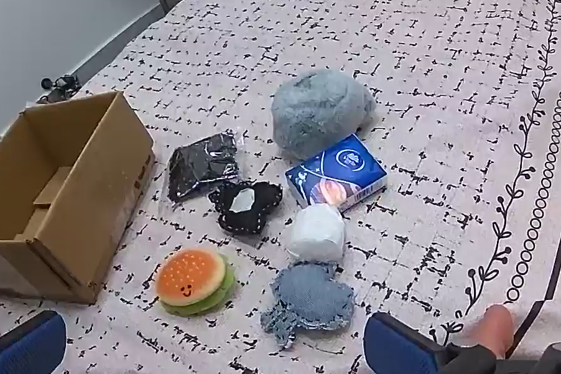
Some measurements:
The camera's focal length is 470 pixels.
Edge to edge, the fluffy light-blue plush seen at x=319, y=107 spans 92 mm.
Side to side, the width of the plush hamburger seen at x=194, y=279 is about 60 mm.
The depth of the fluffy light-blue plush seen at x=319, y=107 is 377 mm.
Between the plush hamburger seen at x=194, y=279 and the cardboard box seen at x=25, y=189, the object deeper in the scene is the cardboard box.
